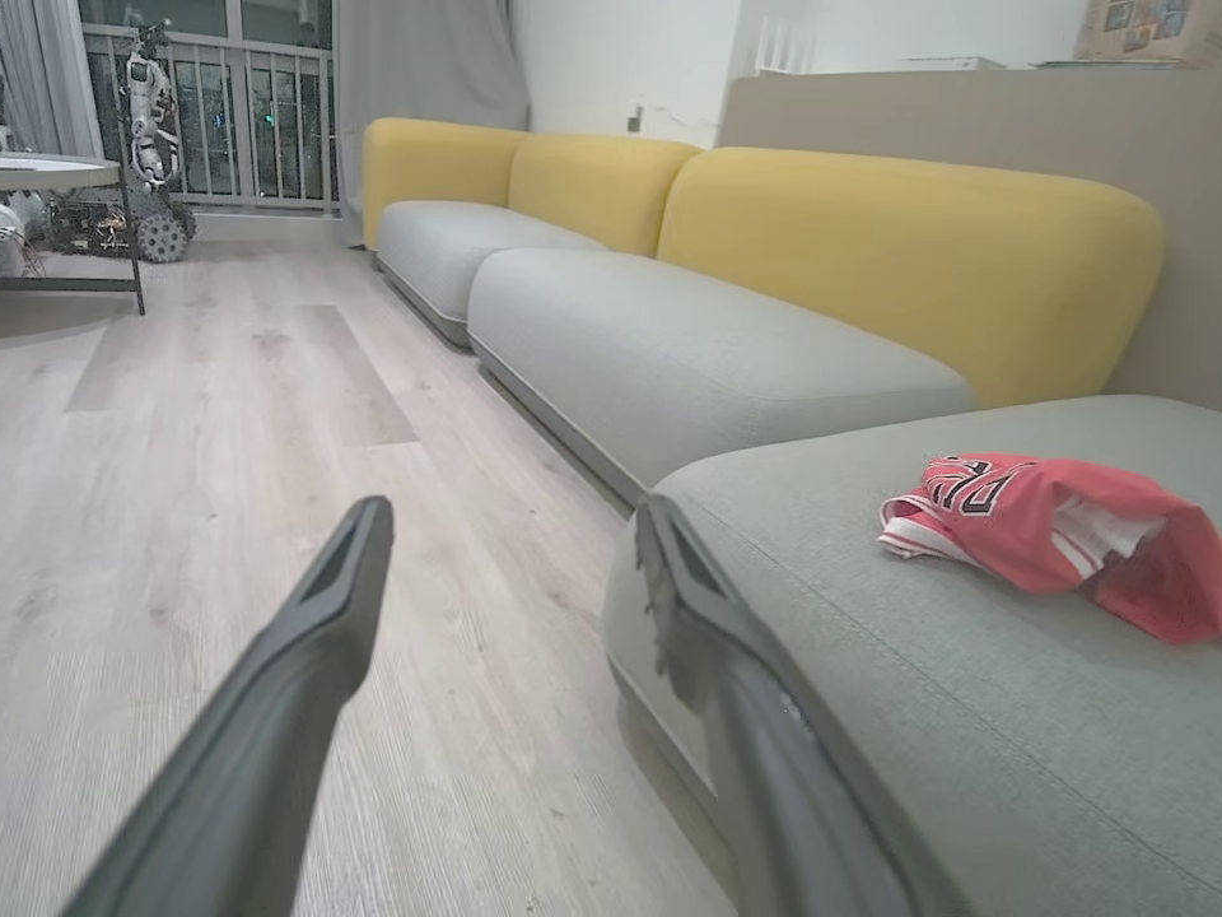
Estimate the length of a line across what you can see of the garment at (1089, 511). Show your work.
Real span ≈ 8.6 cm
Endpoints: (1064, 590), (1104, 466)
Apparent span = sqrt((1104 - 1064)^2 + (590 - 466)^2) = 130 px
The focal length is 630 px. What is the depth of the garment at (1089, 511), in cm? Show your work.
Distance = focal length * real span / apparent span = 630 * 8.6 / 130 = 41.7 cm
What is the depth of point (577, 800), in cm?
65.7
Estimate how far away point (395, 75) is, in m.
3.309
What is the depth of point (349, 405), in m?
1.534
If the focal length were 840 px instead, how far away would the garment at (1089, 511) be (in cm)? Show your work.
Distance = focal length * real span / apparent span = 840 * 8.6 / 130 = 55.6 cm
